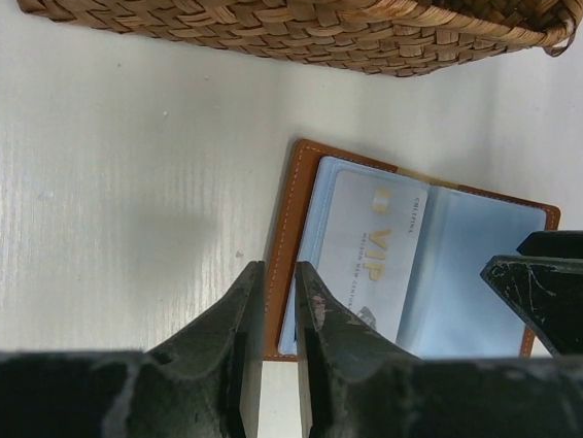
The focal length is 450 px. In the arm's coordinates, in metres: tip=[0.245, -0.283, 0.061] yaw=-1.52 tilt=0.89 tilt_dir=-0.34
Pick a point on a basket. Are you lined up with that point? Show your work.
Basket: at (395, 21)
Going straight down, the gripper lands at: (228, 248)
Error right in the picture ~ 0.030 m
Error up in the picture ~ 0.079 m
Picture right, in the arm's axes = (cos(yaw), sin(yaw)) = (cos(-1.52), sin(-1.52)) = (0.051, -0.999)
Picture up, in the arm's axes = (-sin(yaw), cos(yaw)) = (0.999, 0.051)
Move = error right * picture right + error up * picture up = 0.030 * (0.051, -0.999) + 0.079 * (0.999, 0.051) = (0.080, -0.026) m
Goal = tip + move = (0.245, -0.283) + (0.080, -0.026) = (0.325, -0.309) m
Length of the move = sqrt(0.080**2 + (-0.026)**2) = 0.084 m
Lined up (within 0.02 m)? 0.084 >= 0.02, so no
